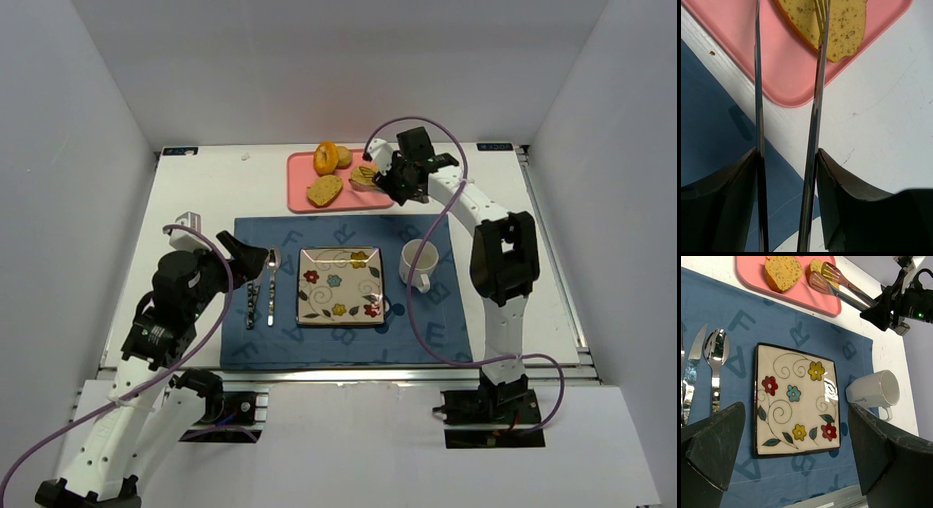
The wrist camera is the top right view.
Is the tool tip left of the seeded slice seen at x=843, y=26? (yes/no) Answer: yes
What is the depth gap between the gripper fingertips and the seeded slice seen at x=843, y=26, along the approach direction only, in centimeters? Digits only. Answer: 13.1
